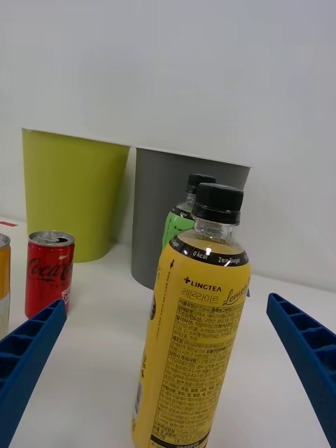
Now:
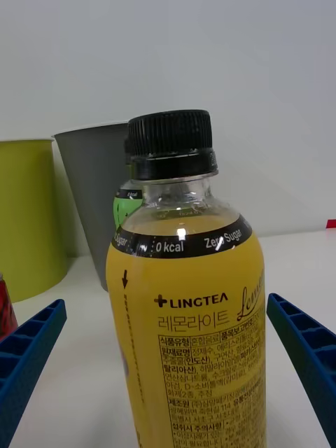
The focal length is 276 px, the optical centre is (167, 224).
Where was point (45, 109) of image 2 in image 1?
[132, 120]
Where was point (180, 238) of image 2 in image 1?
[207, 252]
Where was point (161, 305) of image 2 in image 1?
[186, 282]
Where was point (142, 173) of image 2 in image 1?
[198, 213]
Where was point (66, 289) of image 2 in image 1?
[103, 266]
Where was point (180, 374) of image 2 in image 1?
[184, 322]
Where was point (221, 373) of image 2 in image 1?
[205, 330]
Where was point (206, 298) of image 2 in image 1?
[210, 286]
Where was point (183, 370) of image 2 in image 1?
[186, 321]
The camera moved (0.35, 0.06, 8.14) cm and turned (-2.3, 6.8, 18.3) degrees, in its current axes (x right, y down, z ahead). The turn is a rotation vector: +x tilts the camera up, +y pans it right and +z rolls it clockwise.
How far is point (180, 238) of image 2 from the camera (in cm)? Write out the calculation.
In image 1: (207, 252)
Lens distortion: small
Without the rotation = (207, 252) rotated by (2.3, -6.8, -18.3) degrees = (179, 232)
Parallax in y = 232 - 238 = -6 px, too small to triangulate
Depth by eye ≈ 8.6 cm
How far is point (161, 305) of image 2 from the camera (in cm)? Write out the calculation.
In image 1: (186, 282)
Lens distortion: small
Without the rotation = (186, 282) rotated by (2.3, -6.8, -18.3) degrees = (169, 267)
Parallax in y = 267 - 305 = -38 px
Pixels from centre = 267 - 224 = 43 px
Depth = (focal length · move down - pixels from centre · move ahead) / parallax = (276 · 0.06 - 43 · 8.14) / (-38) = (16.56 - 350.02) / (-38) = -333.46 / (-38) = 8.8 cm
